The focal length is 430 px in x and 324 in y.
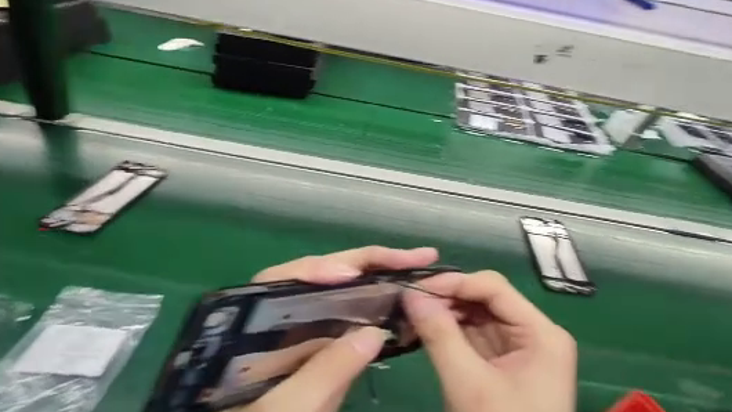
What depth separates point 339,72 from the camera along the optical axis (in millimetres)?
980

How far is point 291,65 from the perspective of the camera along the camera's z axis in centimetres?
84.6

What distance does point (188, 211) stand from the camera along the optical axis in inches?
26.20

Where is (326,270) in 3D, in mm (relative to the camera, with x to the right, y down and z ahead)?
(-18, 37, 219)

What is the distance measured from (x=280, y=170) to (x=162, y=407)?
592mm

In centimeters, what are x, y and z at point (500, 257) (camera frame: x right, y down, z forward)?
(20.0, 9.6, 68.2)

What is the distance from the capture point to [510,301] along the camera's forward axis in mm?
270

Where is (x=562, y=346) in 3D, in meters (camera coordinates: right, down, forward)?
(0.106, 0.095, 0.262)

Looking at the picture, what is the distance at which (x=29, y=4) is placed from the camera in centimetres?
54.8

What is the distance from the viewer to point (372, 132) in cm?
90.4

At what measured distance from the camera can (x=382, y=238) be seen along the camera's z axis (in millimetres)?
688

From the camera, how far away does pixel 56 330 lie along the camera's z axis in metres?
0.489

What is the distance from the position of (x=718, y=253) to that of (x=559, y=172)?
31.4 centimetres

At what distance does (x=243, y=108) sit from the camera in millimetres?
876

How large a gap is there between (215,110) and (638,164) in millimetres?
951

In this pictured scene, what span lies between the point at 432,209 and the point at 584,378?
32.9 centimetres
